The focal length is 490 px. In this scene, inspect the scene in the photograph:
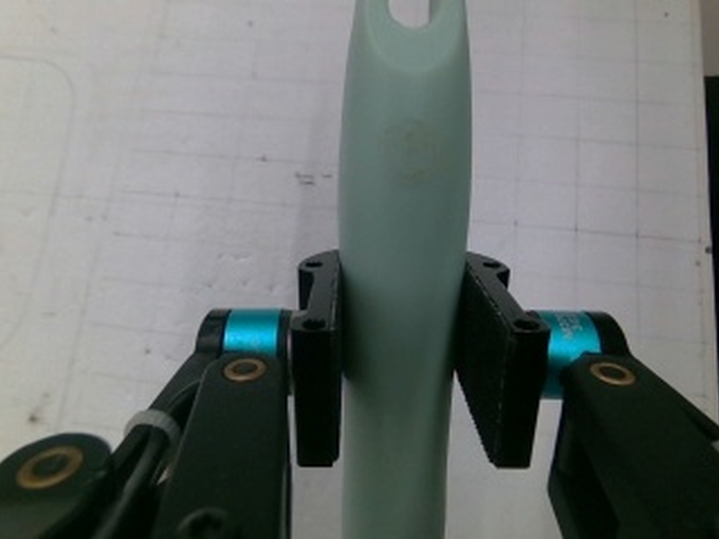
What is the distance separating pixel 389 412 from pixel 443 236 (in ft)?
0.101

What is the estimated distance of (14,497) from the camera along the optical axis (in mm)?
50

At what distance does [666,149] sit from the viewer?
202 millimetres

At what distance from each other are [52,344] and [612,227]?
0.233 metres

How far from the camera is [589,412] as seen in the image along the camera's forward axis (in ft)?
0.211

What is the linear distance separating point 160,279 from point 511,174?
0.152 m

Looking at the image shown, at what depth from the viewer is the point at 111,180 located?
213mm

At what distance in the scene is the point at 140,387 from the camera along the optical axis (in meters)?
0.193

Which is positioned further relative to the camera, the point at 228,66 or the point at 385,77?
the point at 228,66

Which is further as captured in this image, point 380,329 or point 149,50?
point 149,50

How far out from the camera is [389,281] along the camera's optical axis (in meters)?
0.079

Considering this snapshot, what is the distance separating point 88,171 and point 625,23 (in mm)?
247

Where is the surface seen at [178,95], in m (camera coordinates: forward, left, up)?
(0.220, 0.083, 0.079)

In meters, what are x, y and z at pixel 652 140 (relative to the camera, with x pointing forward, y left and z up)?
(0.203, -0.122, 0.054)

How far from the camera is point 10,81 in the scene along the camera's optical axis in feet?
0.745

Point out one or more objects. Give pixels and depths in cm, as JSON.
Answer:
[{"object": "pale green whisk handle", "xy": [403, 212], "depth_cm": 7.8}]

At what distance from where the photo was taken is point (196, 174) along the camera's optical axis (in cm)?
21.1

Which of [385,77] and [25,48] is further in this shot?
[25,48]
